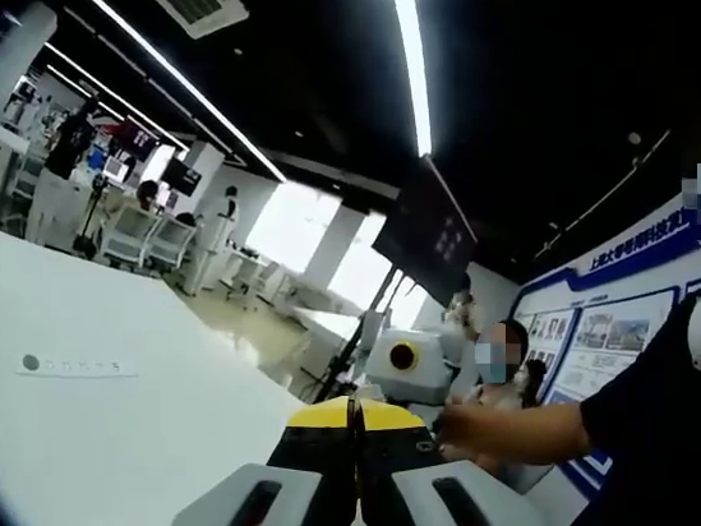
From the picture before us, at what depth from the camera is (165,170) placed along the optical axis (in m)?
2.66

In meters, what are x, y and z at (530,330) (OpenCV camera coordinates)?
(2.260, 0.825, 2.772)

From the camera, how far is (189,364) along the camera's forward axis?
0.58m

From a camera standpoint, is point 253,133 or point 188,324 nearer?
point 188,324

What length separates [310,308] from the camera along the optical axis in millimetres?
4973

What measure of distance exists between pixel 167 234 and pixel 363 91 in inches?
103.02

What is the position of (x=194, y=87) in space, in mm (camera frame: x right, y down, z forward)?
(-2262, -2568, 2821)

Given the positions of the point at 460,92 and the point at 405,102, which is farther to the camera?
the point at 405,102

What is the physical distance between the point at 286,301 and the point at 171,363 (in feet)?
15.28

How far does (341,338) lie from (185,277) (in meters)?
2.55

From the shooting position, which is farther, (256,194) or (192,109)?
(256,194)

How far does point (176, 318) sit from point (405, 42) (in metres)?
1.82

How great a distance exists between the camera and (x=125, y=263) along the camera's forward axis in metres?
1.94

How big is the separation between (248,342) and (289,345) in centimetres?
81.9

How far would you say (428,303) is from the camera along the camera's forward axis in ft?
14.98

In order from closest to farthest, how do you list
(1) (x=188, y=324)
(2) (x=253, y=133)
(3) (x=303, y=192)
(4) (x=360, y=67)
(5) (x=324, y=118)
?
(1) (x=188, y=324) → (4) (x=360, y=67) → (5) (x=324, y=118) → (2) (x=253, y=133) → (3) (x=303, y=192)

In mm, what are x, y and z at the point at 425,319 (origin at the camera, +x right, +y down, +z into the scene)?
(1307, 981, 4497)

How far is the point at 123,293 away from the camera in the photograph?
0.66 m

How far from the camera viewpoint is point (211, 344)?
0.77 meters

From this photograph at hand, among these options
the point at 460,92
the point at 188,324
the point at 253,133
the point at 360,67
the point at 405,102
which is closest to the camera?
the point at 188,324

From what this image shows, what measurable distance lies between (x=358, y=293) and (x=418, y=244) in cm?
416.1

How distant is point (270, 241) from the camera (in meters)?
5.54

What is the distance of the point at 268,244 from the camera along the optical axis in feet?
18.13
